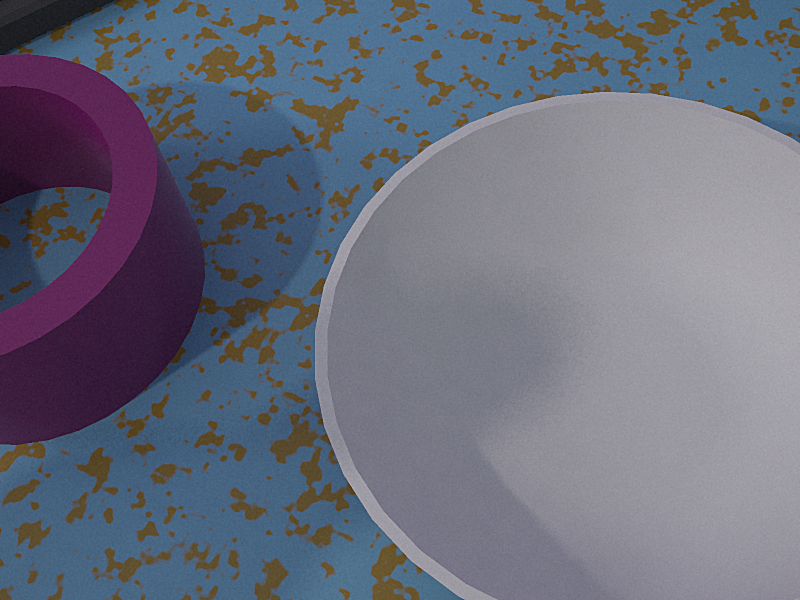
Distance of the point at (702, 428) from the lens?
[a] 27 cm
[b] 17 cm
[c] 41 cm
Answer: [a] 27 cm
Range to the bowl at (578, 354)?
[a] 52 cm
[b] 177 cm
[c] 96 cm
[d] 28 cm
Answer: [d] 28 cm
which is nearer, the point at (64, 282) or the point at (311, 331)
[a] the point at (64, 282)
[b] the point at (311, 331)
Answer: [a] the point at (64, 282)
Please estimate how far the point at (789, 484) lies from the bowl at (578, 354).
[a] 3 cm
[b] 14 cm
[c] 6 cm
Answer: [c] 6 cm
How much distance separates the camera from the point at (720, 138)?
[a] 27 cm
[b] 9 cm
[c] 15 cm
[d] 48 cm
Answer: [a] 27 cm
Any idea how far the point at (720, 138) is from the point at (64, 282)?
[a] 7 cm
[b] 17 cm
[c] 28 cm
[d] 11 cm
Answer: [b] 17 cm
